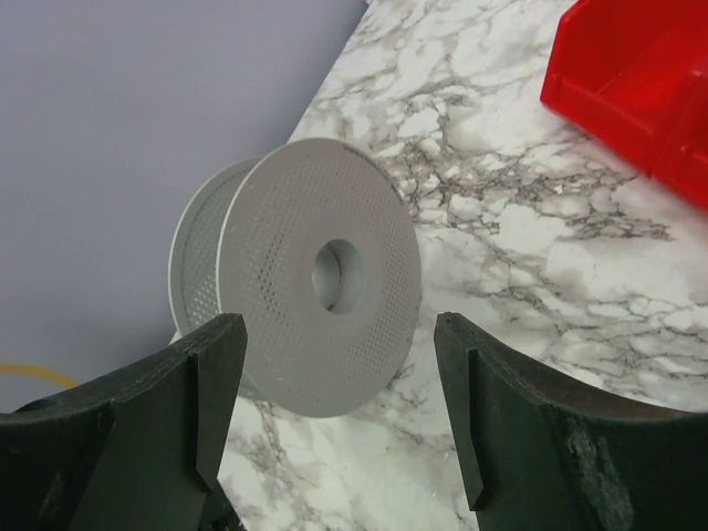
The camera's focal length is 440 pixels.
If the red two-compartment bin at (627, 65) were nudged away from the picture's centre line, which way would it travel, right or left? -> right
Would the part of the red two-compartment bin at (627, 65) survive a crop that discards the left half of the image? -> yes
